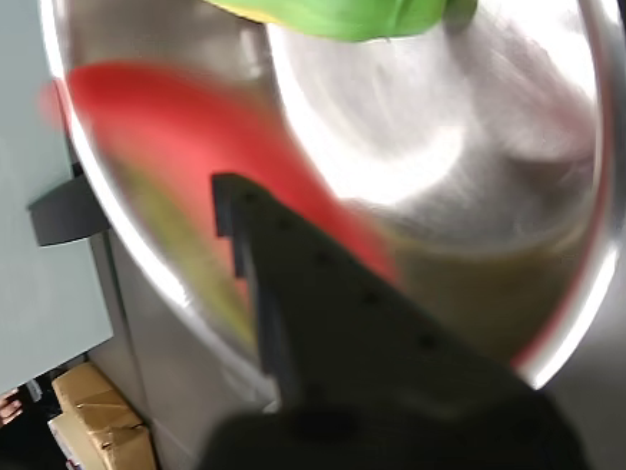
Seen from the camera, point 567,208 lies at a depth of 201 mm.
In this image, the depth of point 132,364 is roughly 570 mm.
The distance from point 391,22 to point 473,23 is 34 mm.
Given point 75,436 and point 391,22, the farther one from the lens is point 75,436.
